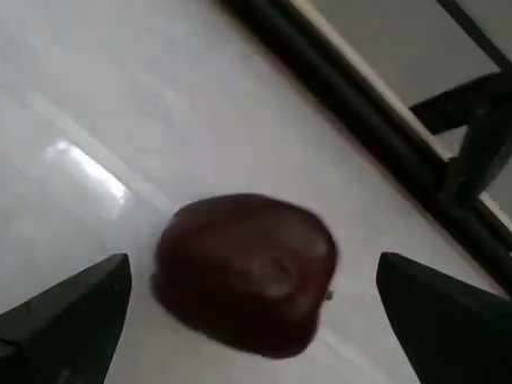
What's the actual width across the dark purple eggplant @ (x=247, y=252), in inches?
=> I'd put it at 3.0 inches.
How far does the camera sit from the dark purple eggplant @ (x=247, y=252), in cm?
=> About 15.7 centimetres from the camera.
